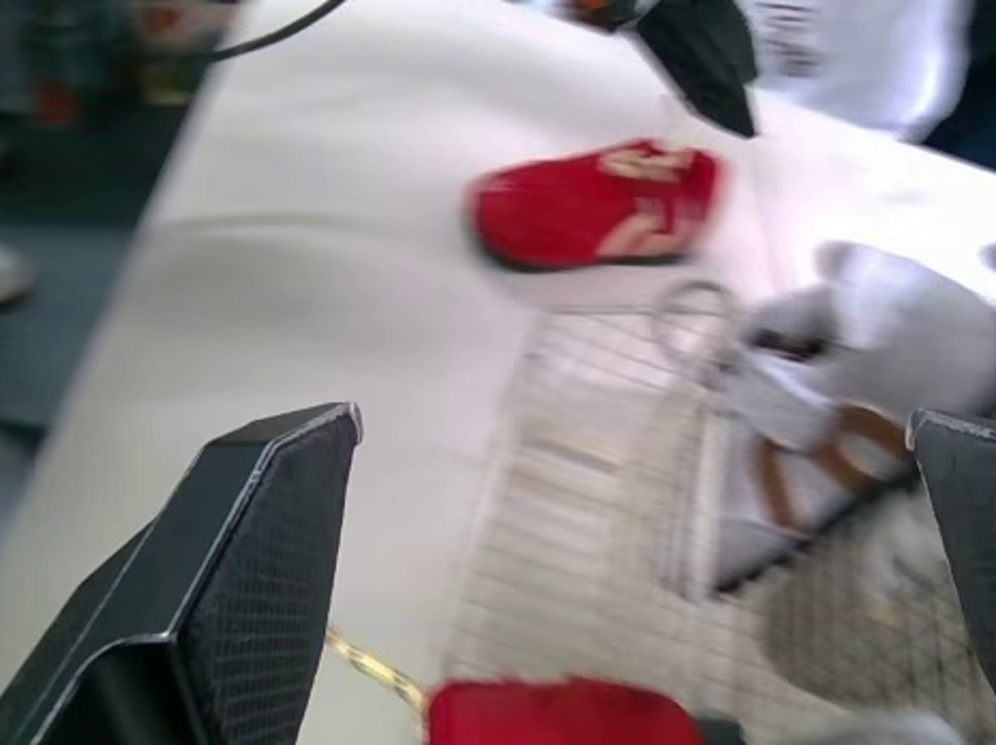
To grasp the red shoe at column 628, row 204, what opening width is needed?

59 mm

What's the depth of the red shoe at column 628, row 204 in this frame?

455 mm

What's the physical length of the red shoe at column 628, row 204?

139 mm

